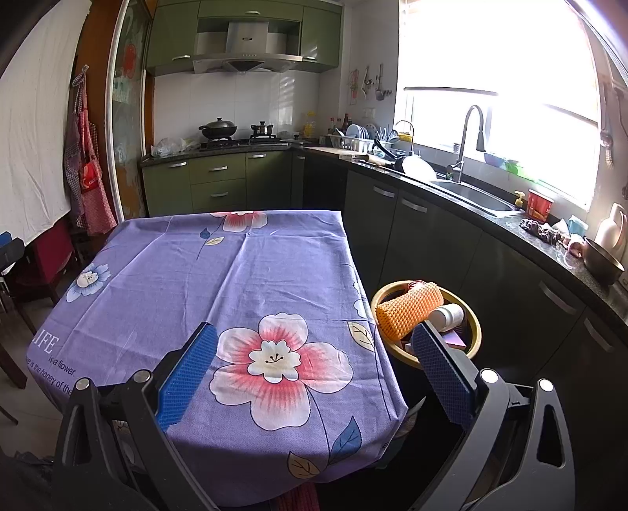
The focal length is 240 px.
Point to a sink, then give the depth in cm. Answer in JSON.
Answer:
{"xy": [478, 198], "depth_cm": 91.0}

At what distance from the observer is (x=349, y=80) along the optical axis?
1.763 metres

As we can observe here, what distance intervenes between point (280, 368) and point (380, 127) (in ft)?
6.087

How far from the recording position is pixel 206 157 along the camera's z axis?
1.647 m

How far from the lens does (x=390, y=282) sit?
105.6cm

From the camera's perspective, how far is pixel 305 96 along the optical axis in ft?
6.946

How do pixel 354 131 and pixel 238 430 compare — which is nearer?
pixel 238 430

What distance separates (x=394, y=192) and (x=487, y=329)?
2.090ft

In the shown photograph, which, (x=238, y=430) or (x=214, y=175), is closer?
(x=238, y=430)

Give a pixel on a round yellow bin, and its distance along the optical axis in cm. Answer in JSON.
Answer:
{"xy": [476, 328], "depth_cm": 37.3}

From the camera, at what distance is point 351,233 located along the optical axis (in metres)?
1.296

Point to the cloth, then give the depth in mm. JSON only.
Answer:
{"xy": [220, 283], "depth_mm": 391}

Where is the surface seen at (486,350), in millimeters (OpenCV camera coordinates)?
(578, 302, 606)

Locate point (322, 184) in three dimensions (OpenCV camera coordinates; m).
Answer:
(0.068, -0.481, 1.506)

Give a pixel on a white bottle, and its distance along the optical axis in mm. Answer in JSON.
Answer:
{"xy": [448, 314], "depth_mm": 356}

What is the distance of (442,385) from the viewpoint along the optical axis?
3.00 inches

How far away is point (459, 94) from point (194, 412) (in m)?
1.755

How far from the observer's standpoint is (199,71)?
1533 millimetres

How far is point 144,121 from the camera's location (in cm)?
148.4

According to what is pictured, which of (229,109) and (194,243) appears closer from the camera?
(194,243)

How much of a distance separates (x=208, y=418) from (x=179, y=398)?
0.176 metres
